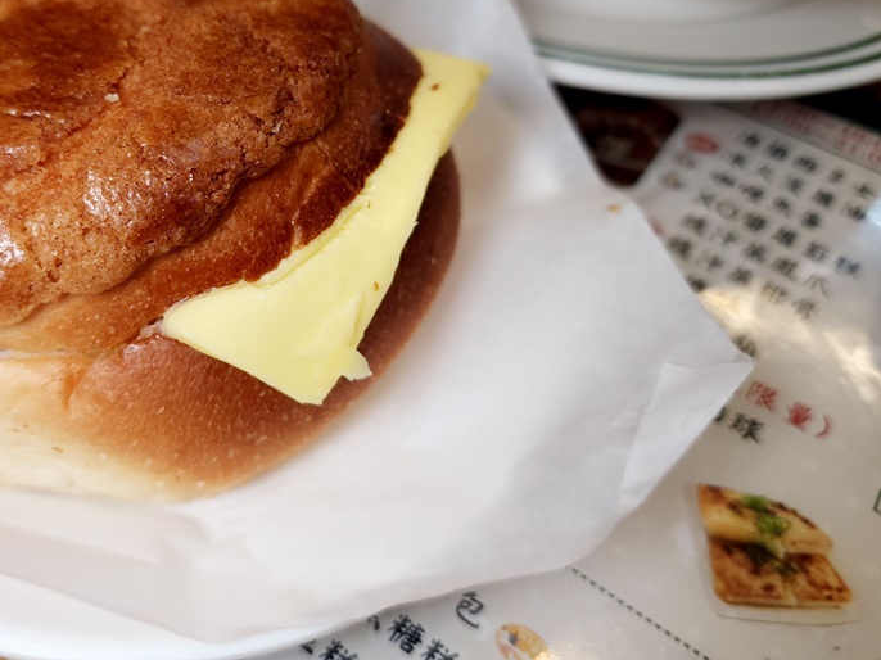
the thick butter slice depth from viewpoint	21 centimeters
